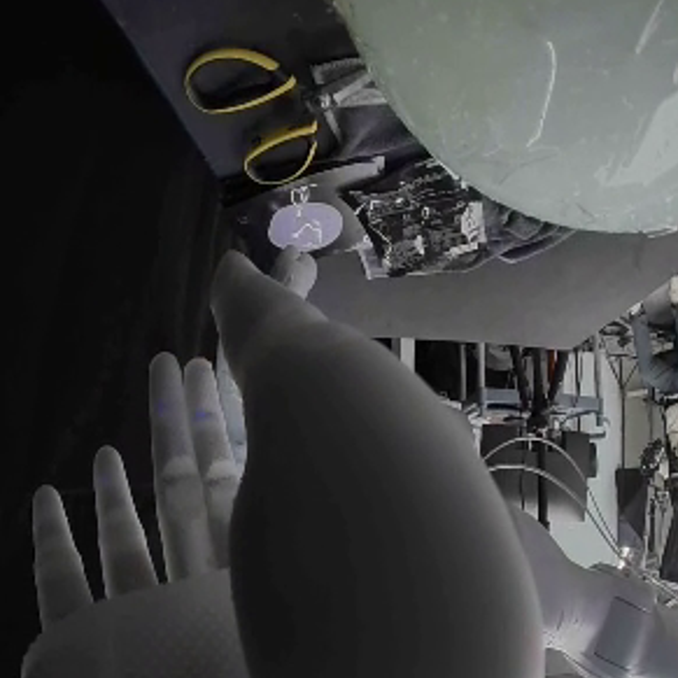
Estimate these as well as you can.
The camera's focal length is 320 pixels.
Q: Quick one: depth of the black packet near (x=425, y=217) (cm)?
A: I'd estimate 36.7 centimeters.
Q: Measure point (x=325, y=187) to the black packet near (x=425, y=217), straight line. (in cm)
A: approx 12.0 centimeters
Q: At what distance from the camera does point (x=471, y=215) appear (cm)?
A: The depth is 33.6 centimeters.
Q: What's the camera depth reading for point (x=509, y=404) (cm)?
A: About 131.1 centimeters.
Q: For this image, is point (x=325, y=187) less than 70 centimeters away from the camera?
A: yep
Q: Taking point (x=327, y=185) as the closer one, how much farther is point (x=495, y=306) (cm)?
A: Just about 20.4 centimeters.
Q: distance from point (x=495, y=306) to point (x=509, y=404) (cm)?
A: Around 94.5 centimeters.
